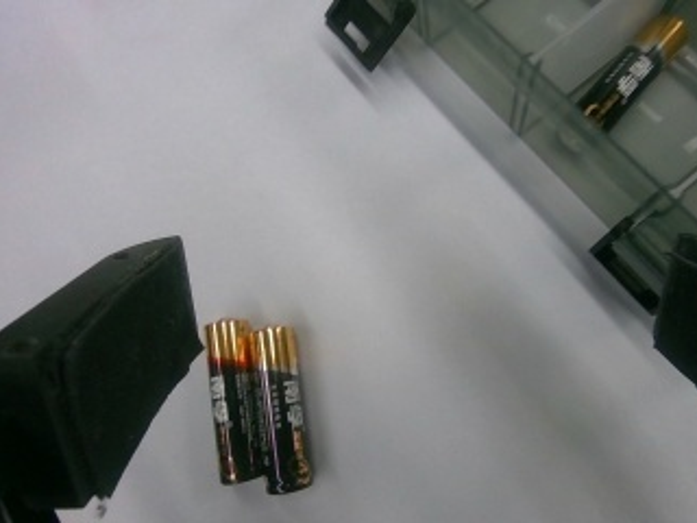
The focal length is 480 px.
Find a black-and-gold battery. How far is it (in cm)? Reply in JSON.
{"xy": [231, 354], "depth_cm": 14.6}
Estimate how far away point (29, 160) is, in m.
0.187
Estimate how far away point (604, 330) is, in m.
0.145
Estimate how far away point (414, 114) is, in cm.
16.9
